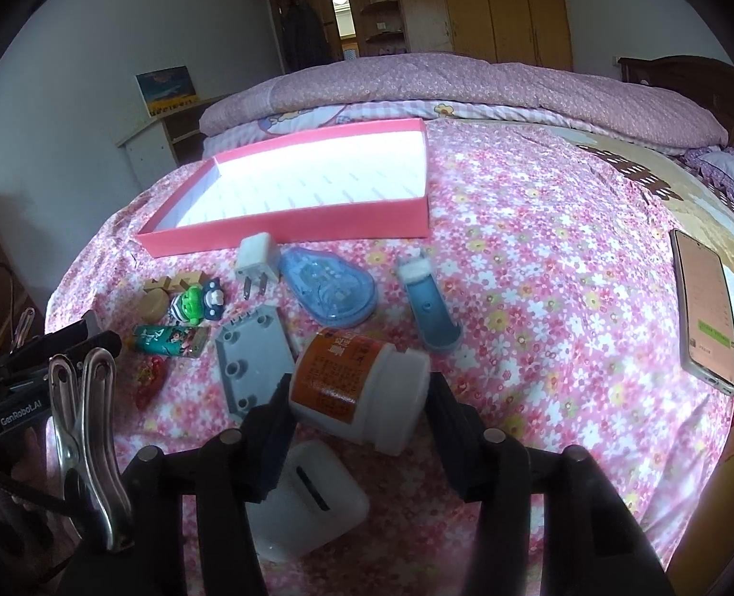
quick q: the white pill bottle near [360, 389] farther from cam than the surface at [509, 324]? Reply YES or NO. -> NO
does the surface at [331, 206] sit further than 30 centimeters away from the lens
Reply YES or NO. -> NO
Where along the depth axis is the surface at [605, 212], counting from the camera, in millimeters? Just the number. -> 190
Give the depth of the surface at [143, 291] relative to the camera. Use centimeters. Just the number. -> 22.8
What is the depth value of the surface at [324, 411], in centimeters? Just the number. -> 9.5
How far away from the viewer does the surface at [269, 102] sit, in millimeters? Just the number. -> 681
